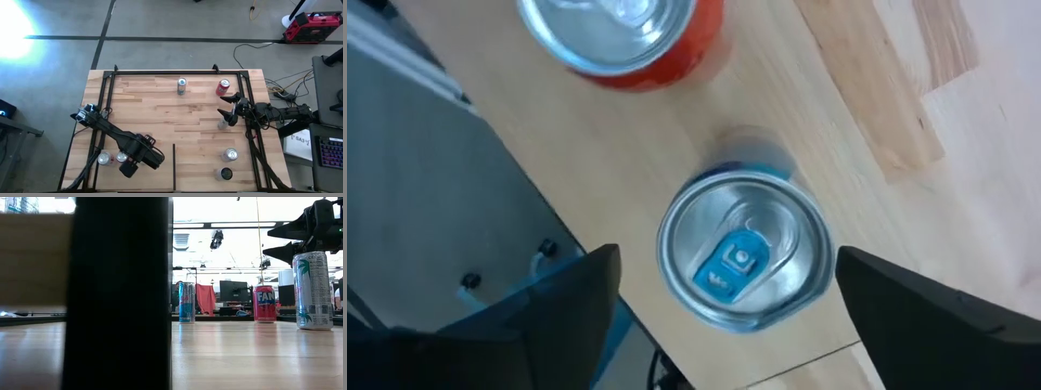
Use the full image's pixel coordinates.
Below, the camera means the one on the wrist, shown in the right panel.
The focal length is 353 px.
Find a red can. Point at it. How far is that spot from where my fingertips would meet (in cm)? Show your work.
Where the fingertips would meet: at (729, 259), depth ≈ 11.0 cm
Red can: at (622, 39), depth ≈ 10.0 cm
Ahead = object depth - fingertip depth = 10.0 - 11.0 = -1.0 cm
Right of the fingertips ≈ -3.1 cm
Down from the fingertips ≈ -6.5 cm
Straight-line distance = √(ahead² + right² + down²) = √((-1.0)² + (-3.1)² + (-6.5)²) = 7.3 cm
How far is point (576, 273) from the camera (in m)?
0.082
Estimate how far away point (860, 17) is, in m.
0.234
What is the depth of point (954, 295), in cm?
7.3
